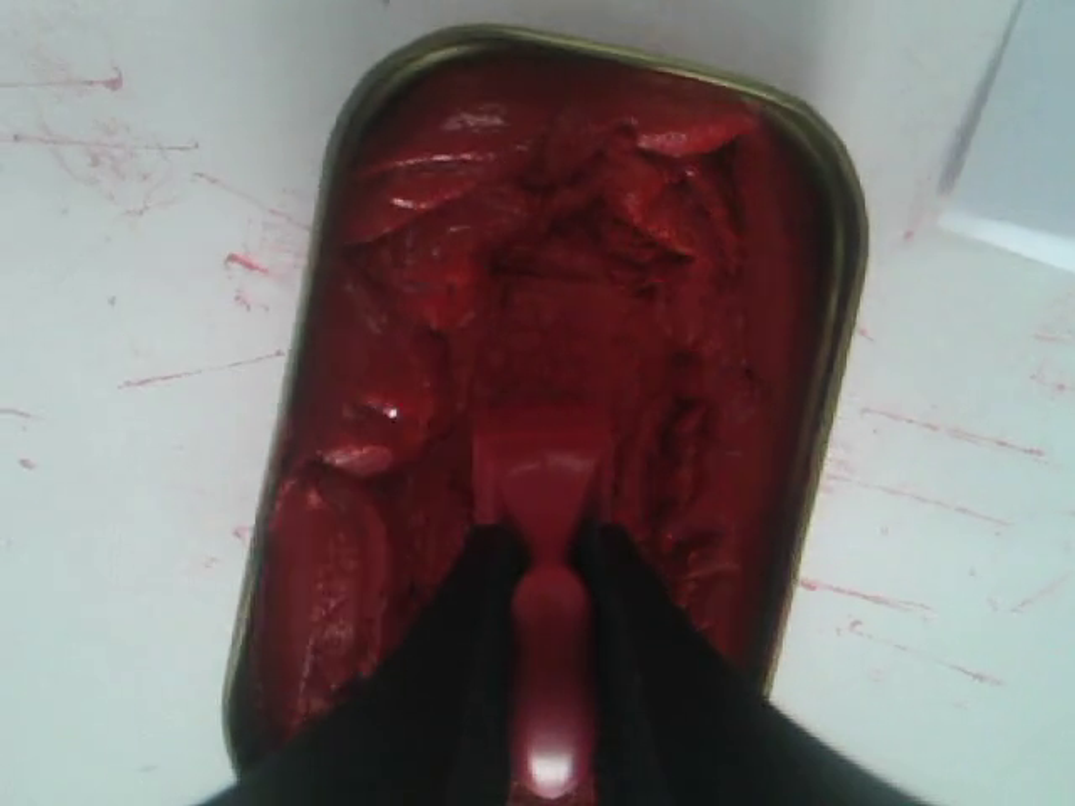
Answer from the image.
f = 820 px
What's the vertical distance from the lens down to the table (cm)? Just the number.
15.3
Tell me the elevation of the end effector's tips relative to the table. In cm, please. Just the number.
4.9
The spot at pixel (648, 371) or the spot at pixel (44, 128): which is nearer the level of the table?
spot at pixel (44, 128)
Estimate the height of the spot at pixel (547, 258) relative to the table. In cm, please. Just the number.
3.3
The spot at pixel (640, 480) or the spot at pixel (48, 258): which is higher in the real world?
spot at pixel (640, 480)
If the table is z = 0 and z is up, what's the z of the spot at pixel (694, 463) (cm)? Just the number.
3.7
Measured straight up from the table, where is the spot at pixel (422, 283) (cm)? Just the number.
3.6
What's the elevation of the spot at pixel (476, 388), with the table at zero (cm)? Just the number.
3.9
